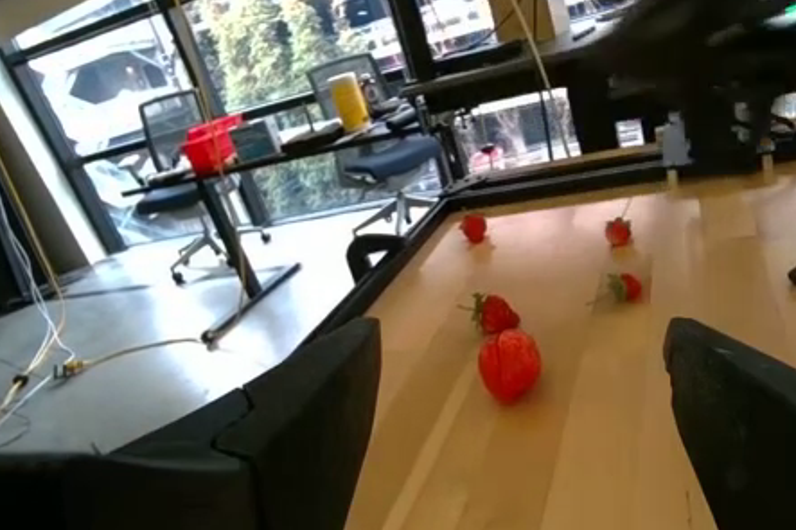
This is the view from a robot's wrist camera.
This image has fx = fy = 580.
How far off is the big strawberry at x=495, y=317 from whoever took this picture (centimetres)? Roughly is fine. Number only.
50
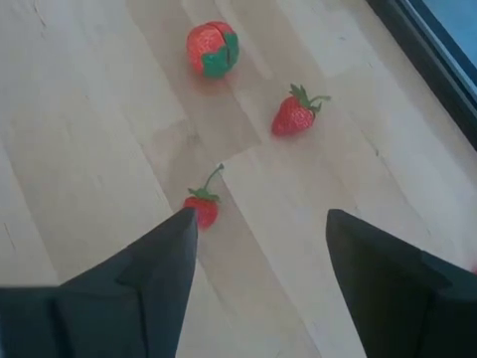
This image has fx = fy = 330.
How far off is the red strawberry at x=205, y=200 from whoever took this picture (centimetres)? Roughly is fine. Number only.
25
